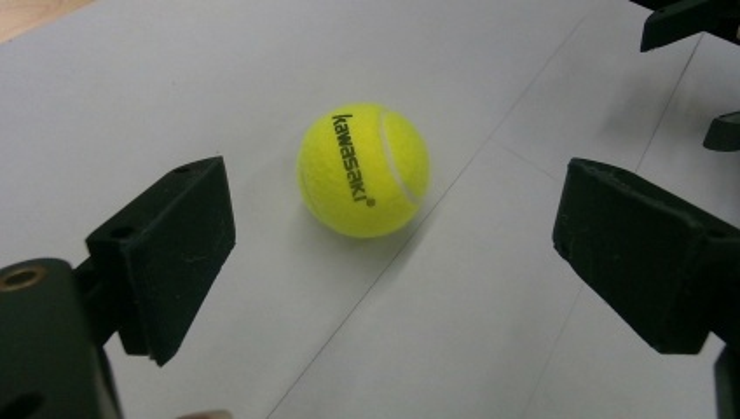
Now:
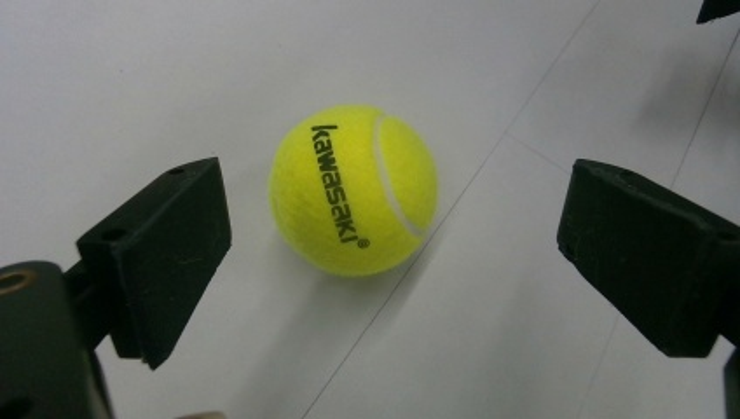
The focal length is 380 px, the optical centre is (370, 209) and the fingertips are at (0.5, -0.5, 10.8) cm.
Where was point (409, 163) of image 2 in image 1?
[407, 143]
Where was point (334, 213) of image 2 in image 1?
[349, 177]
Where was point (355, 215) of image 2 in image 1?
[365, 179]
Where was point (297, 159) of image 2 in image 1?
[322, 139]
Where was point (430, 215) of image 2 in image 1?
[423, 186]
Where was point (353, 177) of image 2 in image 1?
[364, 150]
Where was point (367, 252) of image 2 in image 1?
[373, 210]
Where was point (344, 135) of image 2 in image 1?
[358, 121]
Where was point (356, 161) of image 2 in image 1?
[367, 139]
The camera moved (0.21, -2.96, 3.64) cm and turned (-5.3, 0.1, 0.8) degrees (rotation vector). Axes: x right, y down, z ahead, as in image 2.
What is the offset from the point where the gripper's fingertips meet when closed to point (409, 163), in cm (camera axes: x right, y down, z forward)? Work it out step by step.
Same point in image 1: (407, 143)
Lens distortion: small
Corrected for the turn = (407, 143) rotated by (5.3, -0.1, -0.8) degrees = (406, 106)
Parallax in y = 106 - 163 = -57 px
Pixels from centre = 106 - 209 = -103 px
Depth = (focal length * move down - pixels from centre * move ahead) / parallax = (380 * (-2.96) - (-103) * 3.64) / (-57) = (-1124.8 - (-374.92)) / (-57) = -749.88 / (-57) = 13.2 cm
Right of the camera = (x - centre x) * depth / focal length = (409 - 370) * 13.2 / 380 = 1.4 cm
Down from the camera = (y - centre y) * depth / focal length = (163 - 209) * 13.2 / 380 = -1.6 cm
Offset = (right, down, depth) - fingertips = (1.4, -1.6, 13.2) - (0.5, -0.5, 10.8) = (0.9, -1.1, 2.4) cm
If I closed now, would that point be between the fingertips? no
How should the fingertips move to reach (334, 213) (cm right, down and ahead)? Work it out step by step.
Same point in image 1: (349, 177)
Lens distortion: small
Corrected for the turn = (349, 177) rotated by (5.3, -0.1, -0.8) degrees = (347, 142)
Parallax in y = 142 - 213 = -71 px
Pixels from centre = 142 - 209 = -67 px
Depth = (focal length * move down - pixels from centre * move ahead) / parallax = (380 * (-2.96) - (-67) * 3.64) / (-71) = (-1124.8 - (-243.88)) / (-71) = -880.92 / (-71) = 12.4 cm
Right of the camera = (x - centre x) * depth / focal length = (334 - 370) * 12.4 / 380 = -1.2 cm
Down from the camera = (y - centre y) * depth / focal length = (213 - 209) * 12.4 / 380 = 0.1 cm
Offset = (right, down, depth) - fingertips = (-1.2, 0.1, 12.4) - (0.5, -0.5, 10.8) = (-1.7, 0.6, 1.6) cm
If I closed now, would that point be between the fingertips? maybe
